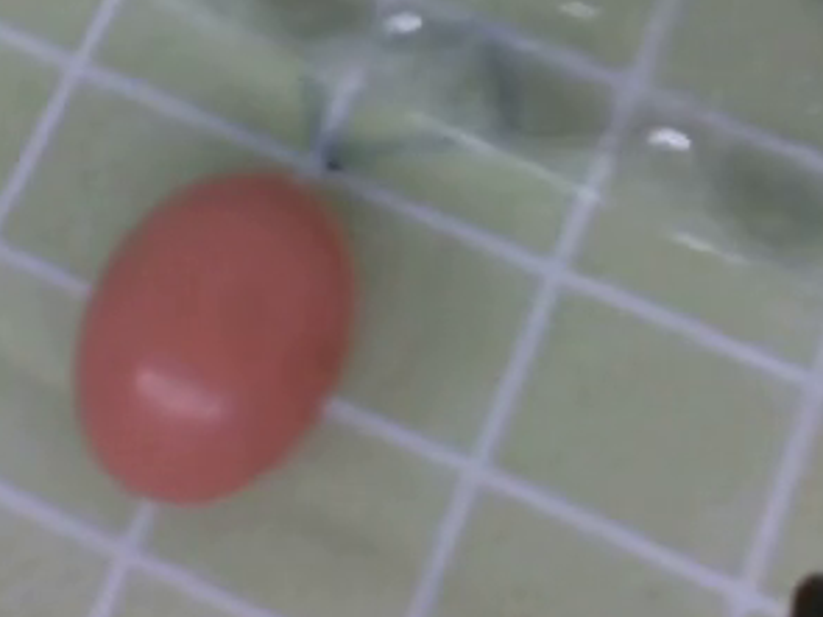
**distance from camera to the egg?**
10.3 inches

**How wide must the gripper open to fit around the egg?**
1.6 inches

